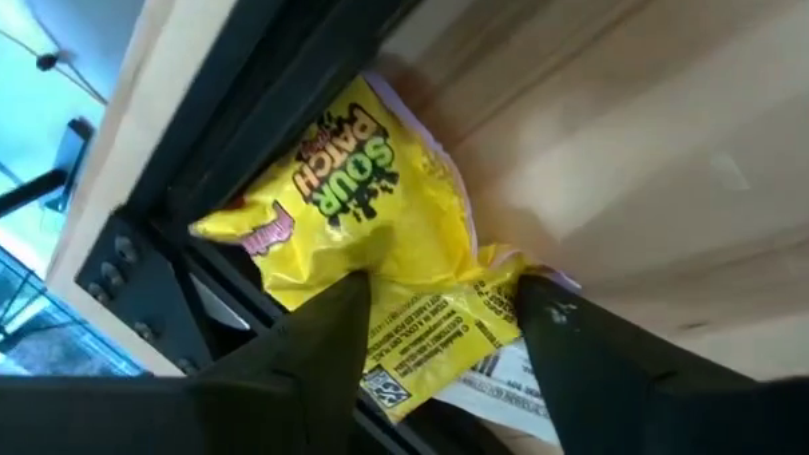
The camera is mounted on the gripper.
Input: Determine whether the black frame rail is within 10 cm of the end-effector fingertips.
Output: yep
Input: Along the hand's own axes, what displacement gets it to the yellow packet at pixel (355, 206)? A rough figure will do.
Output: The move is 2 cm to the left, 3 cm up and 2 cm back.
